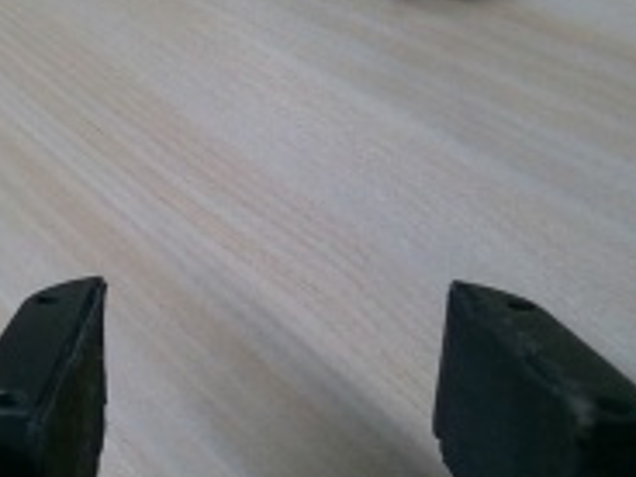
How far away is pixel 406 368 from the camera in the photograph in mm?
137

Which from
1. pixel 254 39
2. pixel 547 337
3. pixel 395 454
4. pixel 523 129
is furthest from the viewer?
pixel 254 39

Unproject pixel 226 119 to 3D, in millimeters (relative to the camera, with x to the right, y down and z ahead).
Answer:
(-21, -26, 166)

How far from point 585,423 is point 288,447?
72 millimetres

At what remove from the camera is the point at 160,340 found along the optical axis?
0.15m

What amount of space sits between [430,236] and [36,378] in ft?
0.30

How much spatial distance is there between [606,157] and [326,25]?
2.55 inches

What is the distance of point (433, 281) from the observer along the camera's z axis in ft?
0.47

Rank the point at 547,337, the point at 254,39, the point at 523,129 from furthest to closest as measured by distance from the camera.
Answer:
the point at 254,39
the point at 523,129
the point at 547,337

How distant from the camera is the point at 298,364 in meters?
0.14

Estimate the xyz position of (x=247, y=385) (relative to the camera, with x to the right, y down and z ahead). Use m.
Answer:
(-0.013, 0.028, 0.140)

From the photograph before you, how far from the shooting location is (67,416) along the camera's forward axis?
0.07 m

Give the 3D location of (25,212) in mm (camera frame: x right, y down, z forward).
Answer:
(-66, -6, 164)

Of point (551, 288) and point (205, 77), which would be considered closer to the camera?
point (551, 288)

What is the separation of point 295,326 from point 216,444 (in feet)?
0.09

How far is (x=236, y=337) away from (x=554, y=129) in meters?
0.07

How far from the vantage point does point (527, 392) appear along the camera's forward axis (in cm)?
8.1

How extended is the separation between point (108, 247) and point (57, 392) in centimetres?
8.9

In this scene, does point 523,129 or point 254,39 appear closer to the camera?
point 523,129

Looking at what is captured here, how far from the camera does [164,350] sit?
0.14m

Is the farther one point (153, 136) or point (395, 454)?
point (153, 136)

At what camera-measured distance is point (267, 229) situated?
153mm

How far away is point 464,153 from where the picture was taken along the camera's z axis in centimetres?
15.4
